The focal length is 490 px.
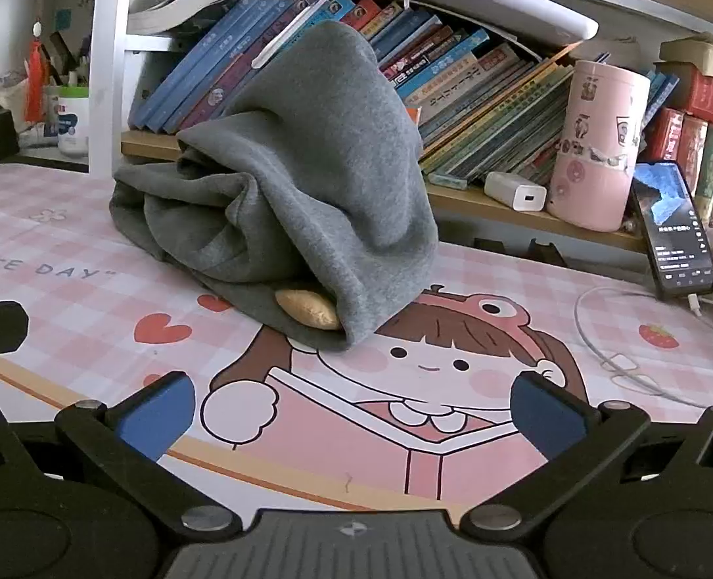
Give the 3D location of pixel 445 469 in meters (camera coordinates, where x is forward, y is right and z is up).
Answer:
(0.201, 0.039, -0.078)

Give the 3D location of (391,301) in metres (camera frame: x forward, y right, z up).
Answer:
(0.281, 0.020, -0.007)

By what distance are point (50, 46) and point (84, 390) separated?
78.5 centimetres

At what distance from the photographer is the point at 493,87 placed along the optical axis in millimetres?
489

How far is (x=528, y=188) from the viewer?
458mm

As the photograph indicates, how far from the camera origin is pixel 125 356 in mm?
237

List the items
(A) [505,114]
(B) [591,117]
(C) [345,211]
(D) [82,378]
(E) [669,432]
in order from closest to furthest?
(E) [669,432]
(D) [82,378]
(C) [345,211]
(B) [591,117]
(A) [505,114]

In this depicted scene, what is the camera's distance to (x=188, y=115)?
560 mm

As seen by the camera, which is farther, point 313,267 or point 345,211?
point 345,211

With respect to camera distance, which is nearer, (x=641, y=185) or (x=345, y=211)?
(x=345, y=211)

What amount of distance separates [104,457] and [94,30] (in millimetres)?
564

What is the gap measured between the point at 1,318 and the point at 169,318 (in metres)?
0.142

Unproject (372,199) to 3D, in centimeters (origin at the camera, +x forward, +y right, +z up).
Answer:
(31.8, 1.0, 5.9)

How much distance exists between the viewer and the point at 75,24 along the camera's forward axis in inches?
29.32

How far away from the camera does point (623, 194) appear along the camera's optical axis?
429 mm

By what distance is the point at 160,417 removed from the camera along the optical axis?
102 millimetres

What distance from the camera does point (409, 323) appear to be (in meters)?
0.315

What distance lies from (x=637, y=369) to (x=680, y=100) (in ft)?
1.272

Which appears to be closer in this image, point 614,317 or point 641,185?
point 614,317

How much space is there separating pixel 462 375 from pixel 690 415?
0.501ft

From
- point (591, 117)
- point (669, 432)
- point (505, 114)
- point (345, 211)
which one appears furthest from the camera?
point (505, 114)

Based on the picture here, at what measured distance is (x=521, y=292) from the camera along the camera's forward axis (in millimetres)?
383

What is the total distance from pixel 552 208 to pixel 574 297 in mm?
117
